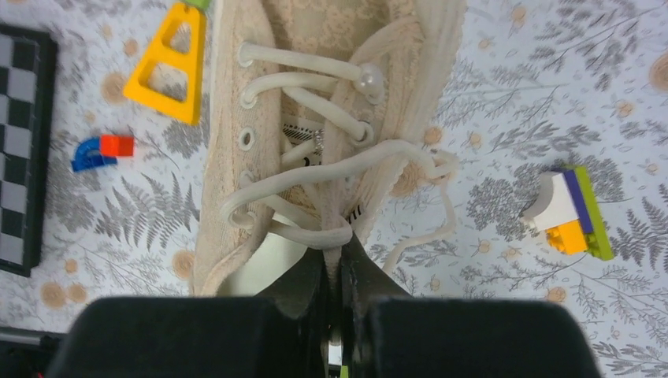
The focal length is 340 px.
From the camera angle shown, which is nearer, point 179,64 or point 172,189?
point 179,64

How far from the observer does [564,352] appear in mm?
30

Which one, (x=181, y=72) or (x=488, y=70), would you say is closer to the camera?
(x=488, y=70)

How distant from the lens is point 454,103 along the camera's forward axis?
1.191 ft

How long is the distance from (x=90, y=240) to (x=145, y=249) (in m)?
0.083

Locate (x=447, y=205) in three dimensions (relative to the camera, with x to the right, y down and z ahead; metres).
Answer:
(0.121, 0.014, 0.377)

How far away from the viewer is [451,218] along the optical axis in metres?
0.378

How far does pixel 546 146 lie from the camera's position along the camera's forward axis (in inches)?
13.94

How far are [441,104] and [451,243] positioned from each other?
0.504 ft

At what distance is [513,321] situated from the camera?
32 mm

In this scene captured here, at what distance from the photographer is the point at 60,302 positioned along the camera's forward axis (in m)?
0.474

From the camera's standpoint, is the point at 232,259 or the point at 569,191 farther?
the point at 569,191

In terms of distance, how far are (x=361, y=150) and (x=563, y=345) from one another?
3.57 inches

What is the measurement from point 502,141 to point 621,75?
12.7 cm

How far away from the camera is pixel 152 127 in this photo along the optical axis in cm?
42.1

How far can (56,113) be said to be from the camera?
0.439 metres

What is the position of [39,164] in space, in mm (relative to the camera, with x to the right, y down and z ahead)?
(-382, -36, 433)

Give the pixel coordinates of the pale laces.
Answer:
[301, 79]
